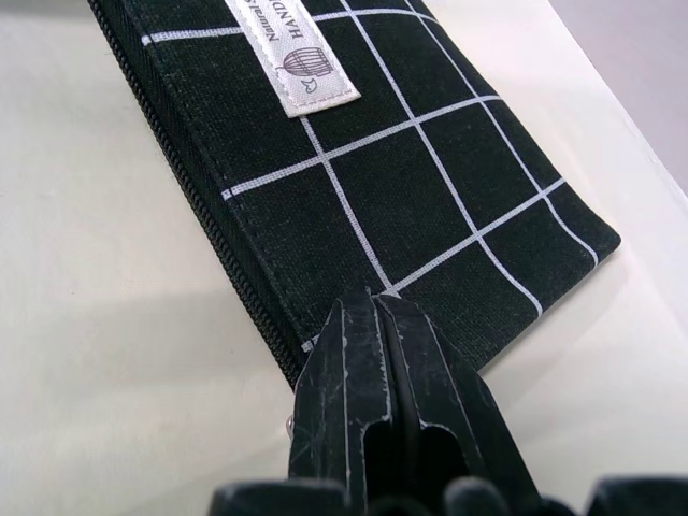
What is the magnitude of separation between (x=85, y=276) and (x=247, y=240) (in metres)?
0.043

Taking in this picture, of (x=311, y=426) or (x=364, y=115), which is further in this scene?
(x=364, y=115)

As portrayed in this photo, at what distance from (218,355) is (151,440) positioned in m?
0.024

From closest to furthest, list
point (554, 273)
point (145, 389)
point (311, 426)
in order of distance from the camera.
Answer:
point (311, 426)
point (145, 389)
point (554, 273)

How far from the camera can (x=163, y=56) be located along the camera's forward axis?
0.106 metres

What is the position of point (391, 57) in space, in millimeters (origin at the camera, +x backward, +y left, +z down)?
(-141, -18, -67)

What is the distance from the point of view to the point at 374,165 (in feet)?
0.405

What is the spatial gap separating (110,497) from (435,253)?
0.324 feet

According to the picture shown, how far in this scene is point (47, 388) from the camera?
0.303ft

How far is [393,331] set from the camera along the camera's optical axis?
74 millimetres

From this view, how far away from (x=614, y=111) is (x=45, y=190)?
11.42 inches

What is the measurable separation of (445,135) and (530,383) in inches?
3.49

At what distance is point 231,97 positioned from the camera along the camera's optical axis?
4.32 inches

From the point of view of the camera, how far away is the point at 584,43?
26.5 centimetres

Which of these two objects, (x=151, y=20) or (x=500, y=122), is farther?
(x=500, y=122)

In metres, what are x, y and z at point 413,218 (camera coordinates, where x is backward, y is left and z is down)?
(-0.124, -0.022, -0.011)

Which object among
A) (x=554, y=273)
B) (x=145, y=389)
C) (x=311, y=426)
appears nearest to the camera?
(x=311, y=426)

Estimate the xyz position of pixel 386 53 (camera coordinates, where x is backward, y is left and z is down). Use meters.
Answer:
(-0.141, -0.016, -0.068)

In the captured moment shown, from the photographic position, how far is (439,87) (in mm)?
147

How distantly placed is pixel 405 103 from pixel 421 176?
2.6 cm

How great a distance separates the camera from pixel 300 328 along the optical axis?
9.5cm

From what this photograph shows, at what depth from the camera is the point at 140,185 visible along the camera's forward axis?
0.120 metres

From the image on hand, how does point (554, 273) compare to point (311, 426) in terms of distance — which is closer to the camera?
point (311, 426)
